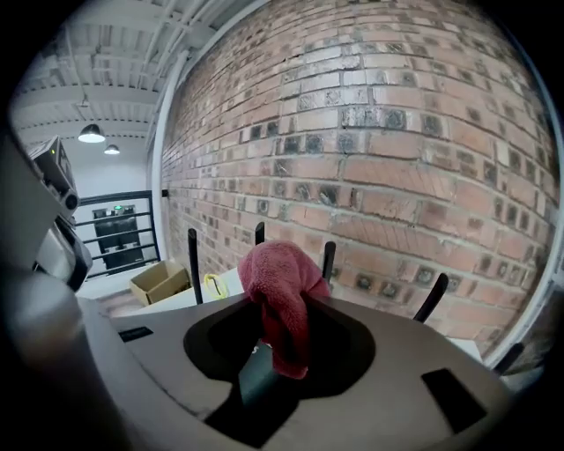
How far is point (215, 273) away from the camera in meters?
0.709

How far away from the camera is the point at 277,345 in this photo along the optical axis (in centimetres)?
7.8

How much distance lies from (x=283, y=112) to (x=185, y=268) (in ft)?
4.678

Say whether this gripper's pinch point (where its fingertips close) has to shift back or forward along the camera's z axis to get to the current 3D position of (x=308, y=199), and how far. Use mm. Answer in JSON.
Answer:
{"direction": "forward", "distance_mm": 224}

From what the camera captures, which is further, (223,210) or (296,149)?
(223,210)

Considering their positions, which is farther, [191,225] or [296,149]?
[191,225]

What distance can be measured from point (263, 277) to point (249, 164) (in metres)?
0.434

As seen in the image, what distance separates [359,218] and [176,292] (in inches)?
58.25

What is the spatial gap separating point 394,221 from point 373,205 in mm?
56

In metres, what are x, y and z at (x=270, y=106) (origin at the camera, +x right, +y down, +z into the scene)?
(-0.035, -0.385, 0.344)

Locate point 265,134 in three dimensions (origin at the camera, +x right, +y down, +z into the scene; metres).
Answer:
(-0.051, -0.289, 0.373)

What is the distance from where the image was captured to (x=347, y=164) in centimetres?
26.3

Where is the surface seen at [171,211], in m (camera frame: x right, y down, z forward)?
(-1.171, -0.143, 1.172)

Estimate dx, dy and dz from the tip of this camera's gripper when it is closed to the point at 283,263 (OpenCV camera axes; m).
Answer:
(0.008, -0.025, -0.012)

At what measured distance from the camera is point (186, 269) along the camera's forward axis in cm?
109.4

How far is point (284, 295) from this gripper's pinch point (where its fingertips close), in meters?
0.031

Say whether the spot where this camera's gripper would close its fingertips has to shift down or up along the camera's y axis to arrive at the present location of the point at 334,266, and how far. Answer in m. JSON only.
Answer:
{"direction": "down", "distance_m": 0.051}

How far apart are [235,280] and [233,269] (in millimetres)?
62

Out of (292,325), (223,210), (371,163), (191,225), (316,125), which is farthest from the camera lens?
(191,225)

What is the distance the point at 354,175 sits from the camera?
259 mm

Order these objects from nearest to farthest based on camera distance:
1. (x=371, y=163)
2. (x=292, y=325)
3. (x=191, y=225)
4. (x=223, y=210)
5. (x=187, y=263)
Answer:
(x=292, y=325), (x=371, y=163), (x=223, y=210), (x=191, y=225), (x=187, y=263)

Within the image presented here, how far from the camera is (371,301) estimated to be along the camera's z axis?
0.269 m

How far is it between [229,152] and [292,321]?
0.587 m

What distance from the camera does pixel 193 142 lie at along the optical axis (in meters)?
0.688

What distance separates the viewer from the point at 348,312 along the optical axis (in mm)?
62

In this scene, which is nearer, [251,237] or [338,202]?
[338,202]

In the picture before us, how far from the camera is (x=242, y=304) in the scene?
76 millimetres
